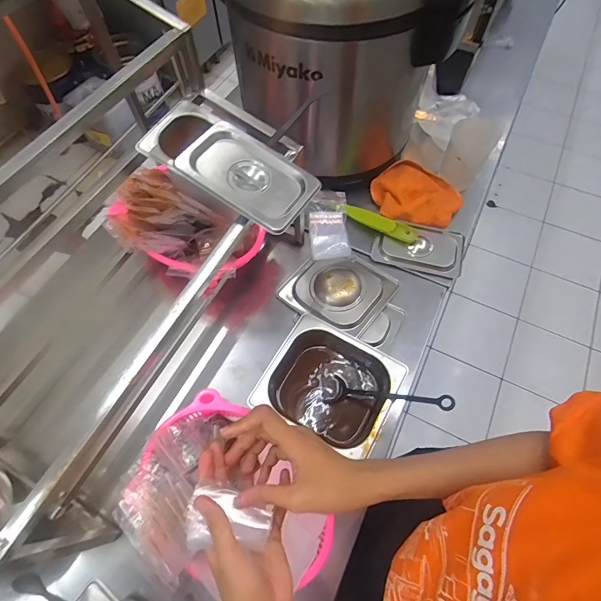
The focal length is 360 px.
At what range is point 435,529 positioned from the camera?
11.92 inches

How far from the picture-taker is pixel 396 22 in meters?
0.55

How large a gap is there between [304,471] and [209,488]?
3.89 inches

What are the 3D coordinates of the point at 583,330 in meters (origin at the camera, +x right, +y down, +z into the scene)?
(1.097, 0.116, 1.376)

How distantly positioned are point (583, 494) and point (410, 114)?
2.344 feet

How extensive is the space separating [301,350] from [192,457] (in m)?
0.21

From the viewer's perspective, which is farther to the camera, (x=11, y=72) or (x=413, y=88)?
(x=11, y=72)

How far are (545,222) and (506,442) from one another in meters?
1.60

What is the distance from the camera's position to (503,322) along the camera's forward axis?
1.52 m

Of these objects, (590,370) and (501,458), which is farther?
(590,370)

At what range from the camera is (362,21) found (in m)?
0.55

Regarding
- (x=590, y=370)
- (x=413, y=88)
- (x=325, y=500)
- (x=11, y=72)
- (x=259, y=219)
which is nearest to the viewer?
(x=325, y=500)

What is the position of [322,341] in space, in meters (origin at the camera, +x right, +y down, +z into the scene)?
(0.033, 0.062, 0.537)

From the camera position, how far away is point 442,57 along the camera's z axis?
610 mm

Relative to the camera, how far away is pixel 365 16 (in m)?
0.54

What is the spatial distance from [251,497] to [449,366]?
4.054ft

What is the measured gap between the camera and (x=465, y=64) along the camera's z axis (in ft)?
2.73

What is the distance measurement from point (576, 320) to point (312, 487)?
151.4cm

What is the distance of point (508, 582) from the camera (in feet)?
0.74

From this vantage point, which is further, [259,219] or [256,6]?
[256,6]

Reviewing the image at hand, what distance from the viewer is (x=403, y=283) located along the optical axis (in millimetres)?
659

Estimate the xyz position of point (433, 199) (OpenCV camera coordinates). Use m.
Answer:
(0.270, -0.205, 0.722)

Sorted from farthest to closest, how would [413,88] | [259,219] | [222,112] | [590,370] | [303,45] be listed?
[590,370] → [413,88] → [303,45] → [222,112] → [259,219]
